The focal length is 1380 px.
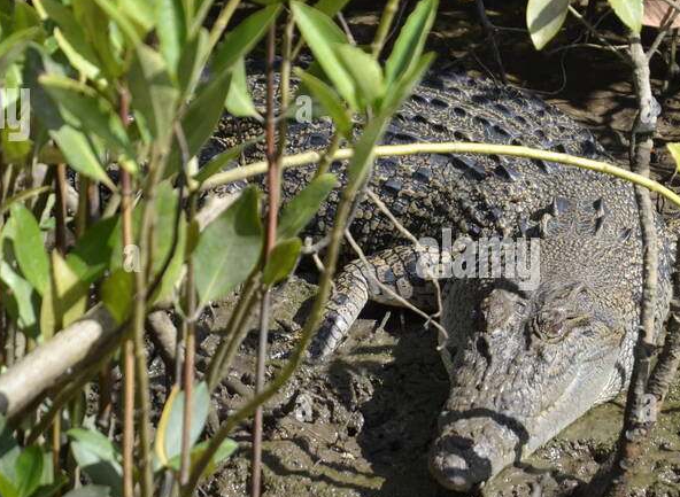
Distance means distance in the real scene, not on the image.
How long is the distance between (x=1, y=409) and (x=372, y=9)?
18.0 ft

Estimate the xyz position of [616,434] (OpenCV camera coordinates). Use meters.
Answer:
(0.89, 0.60, 4.36)

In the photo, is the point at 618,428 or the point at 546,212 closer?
the point at 618,428

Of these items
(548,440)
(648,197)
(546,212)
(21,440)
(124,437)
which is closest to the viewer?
(124,437)

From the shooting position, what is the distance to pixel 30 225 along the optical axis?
1.67 meters

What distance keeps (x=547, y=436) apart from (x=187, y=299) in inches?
113

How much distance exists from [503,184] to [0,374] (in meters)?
4.27

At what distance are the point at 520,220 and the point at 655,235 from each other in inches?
87.9

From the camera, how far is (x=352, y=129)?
4.72 feet

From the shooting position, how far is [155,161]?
1329mm

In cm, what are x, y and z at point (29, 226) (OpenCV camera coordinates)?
(-36, -2, 167)

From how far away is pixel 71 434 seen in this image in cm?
167

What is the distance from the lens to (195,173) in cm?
173

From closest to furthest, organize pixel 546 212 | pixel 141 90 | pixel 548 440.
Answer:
pixel 141 90, pixel 548 440, pixel 546 212

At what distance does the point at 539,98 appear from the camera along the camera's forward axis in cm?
635

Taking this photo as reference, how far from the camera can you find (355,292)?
530cm

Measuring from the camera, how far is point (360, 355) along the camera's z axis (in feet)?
16.4

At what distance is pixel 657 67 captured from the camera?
6523 millimetres

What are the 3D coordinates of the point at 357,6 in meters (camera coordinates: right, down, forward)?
(0.09, -1.21, 6.95)

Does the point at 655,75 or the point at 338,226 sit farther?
the point at 655,75

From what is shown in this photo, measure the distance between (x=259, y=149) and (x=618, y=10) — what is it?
328 cm

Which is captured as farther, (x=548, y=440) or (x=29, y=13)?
(x=548, y=440)

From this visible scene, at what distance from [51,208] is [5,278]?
1.64 feet
